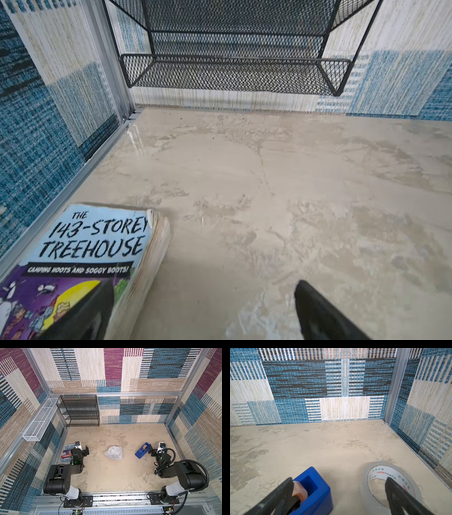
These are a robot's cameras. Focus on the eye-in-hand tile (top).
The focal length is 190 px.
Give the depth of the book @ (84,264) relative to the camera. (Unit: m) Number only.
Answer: 0.147
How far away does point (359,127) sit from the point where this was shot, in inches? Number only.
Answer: 12.9
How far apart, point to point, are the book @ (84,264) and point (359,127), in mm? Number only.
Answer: 402
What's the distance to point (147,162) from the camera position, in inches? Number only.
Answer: 10.4
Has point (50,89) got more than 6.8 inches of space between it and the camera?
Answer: Yes.
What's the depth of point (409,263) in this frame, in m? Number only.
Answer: 0.190
